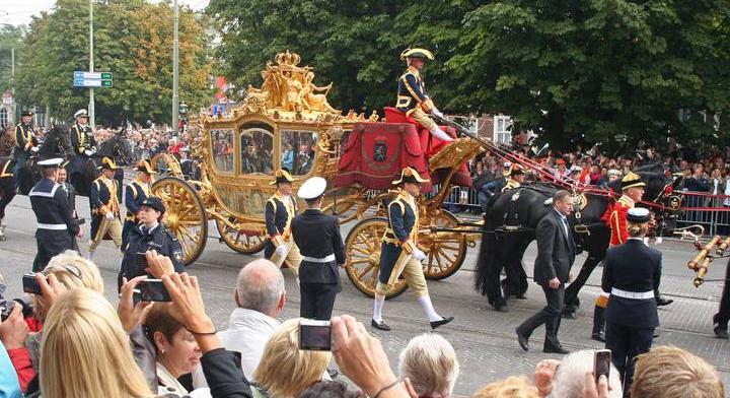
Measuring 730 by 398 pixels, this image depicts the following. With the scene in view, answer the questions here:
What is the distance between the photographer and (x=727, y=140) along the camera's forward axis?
21.5 metres

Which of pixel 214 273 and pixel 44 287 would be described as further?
pixel 214 273

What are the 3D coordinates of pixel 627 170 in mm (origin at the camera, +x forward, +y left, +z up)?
(17453, -5238, 578)

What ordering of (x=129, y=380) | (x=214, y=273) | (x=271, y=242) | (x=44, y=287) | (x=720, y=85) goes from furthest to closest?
(x=720, y=85)
(x=214, y=273)
(x=271, y=242)
(x=44, y=287)
(x=129, y=380)

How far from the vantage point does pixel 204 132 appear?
13.5m

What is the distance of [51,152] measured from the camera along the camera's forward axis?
15820 millimetres

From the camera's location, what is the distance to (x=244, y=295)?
4414 millimetres

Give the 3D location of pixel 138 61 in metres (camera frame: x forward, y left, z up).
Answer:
(50.09, 13.00, 7.88)

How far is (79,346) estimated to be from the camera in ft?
8.92

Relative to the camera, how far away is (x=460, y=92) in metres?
23.2

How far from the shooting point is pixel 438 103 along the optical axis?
943 inches

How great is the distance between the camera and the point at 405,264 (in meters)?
9.72

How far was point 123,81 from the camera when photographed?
49.4 m

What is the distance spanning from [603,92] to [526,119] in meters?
2.01

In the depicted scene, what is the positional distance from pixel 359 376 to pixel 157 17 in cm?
5019

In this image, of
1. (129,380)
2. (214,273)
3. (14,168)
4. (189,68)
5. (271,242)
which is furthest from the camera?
(189,68)

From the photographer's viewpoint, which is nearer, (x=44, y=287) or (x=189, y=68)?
(x=44, y=287)

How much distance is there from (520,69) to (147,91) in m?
33.2

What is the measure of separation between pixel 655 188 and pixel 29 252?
32.0ft

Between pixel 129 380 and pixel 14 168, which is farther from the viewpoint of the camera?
pixel 14 168

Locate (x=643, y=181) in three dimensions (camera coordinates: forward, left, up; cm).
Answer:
(1063, -339, 22)

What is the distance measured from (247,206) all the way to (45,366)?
33.2 ft

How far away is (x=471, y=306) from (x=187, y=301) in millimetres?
8133
